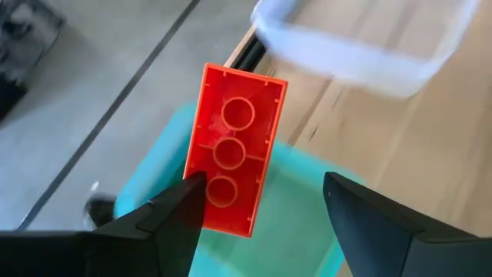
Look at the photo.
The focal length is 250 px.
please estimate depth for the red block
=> Along the camera's viewing axis, the red block is 4.2 in out.
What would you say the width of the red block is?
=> The span of the red block from edge to edge is 1.4 in.
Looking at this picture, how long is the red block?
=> Along its longest axis, the red block measures 2.7 in.
